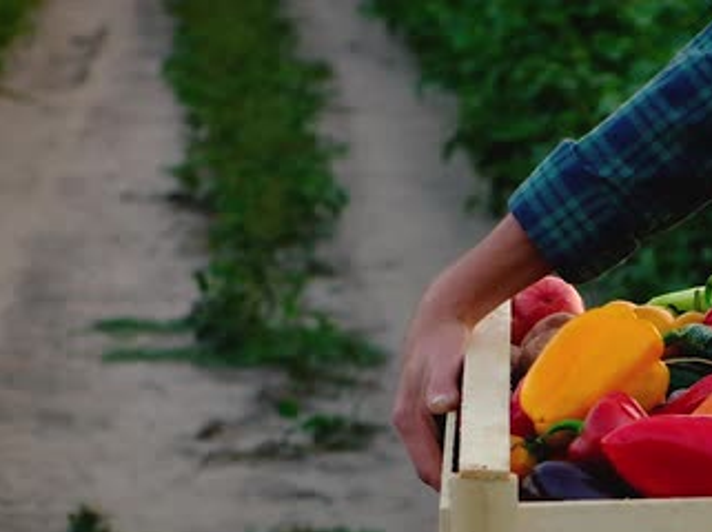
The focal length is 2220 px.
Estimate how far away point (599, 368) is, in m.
2.26
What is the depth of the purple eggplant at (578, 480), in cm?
209.8
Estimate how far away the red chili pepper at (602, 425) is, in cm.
215.8
